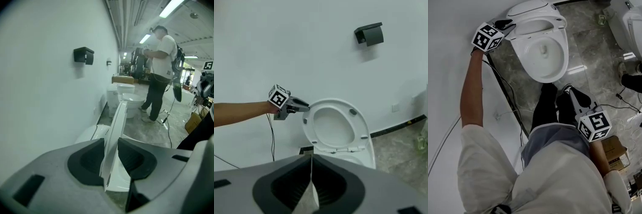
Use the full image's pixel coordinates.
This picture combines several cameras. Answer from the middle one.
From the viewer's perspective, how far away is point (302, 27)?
0.540 m

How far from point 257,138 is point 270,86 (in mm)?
497

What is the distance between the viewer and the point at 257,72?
0.720m

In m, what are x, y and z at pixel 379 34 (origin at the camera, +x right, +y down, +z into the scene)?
(0.380, -0.458, 0.460)

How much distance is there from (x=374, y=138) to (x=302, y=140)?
89.4 centimetres

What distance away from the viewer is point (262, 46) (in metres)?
0.604

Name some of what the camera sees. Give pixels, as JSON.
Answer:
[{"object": "lid", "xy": [333, 125]}]

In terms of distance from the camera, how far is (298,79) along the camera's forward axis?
0.749m

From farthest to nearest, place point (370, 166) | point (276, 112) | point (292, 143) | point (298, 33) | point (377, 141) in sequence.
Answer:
point (292, 143), point (377, 141), point (298, 33), point (370, 166), point (276, 112)

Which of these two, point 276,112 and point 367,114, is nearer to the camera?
point 276,112

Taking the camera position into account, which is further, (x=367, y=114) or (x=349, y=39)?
(x=367, y=114)

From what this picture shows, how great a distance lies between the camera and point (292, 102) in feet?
1.310

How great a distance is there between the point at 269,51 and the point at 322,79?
513 mm

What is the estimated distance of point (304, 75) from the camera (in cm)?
72.9

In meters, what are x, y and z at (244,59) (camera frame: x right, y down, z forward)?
(-0.713, -0.463, 0.652)

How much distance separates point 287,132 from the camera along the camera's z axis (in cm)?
108.0

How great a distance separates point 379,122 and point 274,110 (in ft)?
3.319

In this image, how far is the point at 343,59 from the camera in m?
0.651
